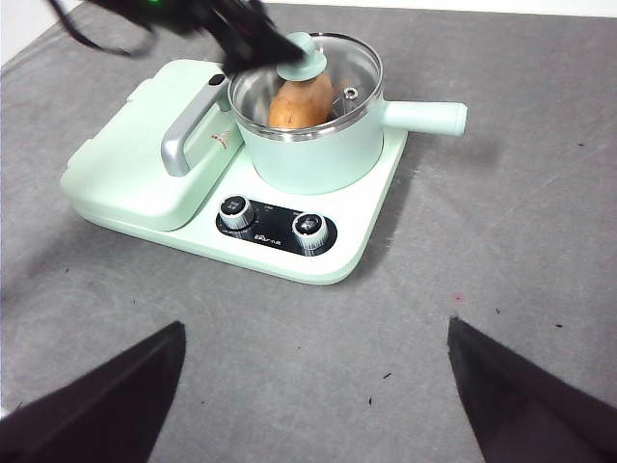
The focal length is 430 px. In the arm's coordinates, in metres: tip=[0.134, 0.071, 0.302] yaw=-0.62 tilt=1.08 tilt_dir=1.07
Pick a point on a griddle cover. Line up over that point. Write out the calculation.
Griddle cover: pixel (141, 159)
Going straight down, the gripper lands: below the picture
Gap right in the picture ≈ -0.235 m
Gap up in the picture ≈ 0.316 m
Picture right, in the arm's axes = (cos(yaw), sin(yaw)) = (cos(-0.62), sin(-0.62)) = (0.814, -0.581)
Picture up, in the arm's axes = (-sin(yaw), cos(yaw)) = (0.581, 0.814)
Move = gap right × picture right + gap up × picture up = -0.235 × (0.814, -0.581) + 0.316 × (0.581, 0.814) = (-0.008, 0.394) m
Goal = tip + move = (0.134, 0.071) + (-0.008, 0.394) = (0.126, 0.465) m
Distance to move = √((-0.008)² + 0.394²) = 0.394 m
Lined up before moving (within 0.02 m)? 0.394 ≥ 0.02, so no
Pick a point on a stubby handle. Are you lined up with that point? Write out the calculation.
Stubby handle: pixel (425, 117)
Going straight down, the gripper lands: below the picture
Gap right in the picture ≈ 0.073 m
Gap up in the picture ≈ 0.302 m
Picture right, in the arm's axes = (cos(yaw), sin(yaw)) = (cos(-0.62), sin(-0.62)) = (0.814, -0.581)
Picture up, in the arm's axes = (-sin(yaw), cos(yaw)) = (0.581, 0.814)
Move = gap right × picture right + gap up × picture up = 0.073 × (0.814, -0.581) + 0.302 × (0.581, 0.814) = (0.235, 0.203) m
Goal = tip + move = (0.134, 0.071) + (0.235, 0.203) = (0.369, 0.274) m
Distance to move = √(0.235² + 0.203²) = 0.311 m
Lined up (within 0.02 m)? 0.311 ≥ 0.02, so no
